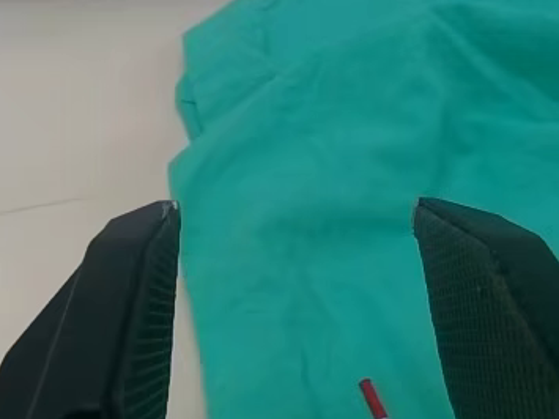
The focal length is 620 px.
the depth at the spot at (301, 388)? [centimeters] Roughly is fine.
about 19 cm
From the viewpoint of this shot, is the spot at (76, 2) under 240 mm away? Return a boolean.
false
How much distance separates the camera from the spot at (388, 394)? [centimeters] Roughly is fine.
about 18 cm
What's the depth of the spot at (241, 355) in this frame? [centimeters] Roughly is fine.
about 19 cm
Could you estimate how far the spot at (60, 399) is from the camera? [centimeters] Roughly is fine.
about 6 cm
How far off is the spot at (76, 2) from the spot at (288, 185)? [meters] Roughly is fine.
about 0.28 m
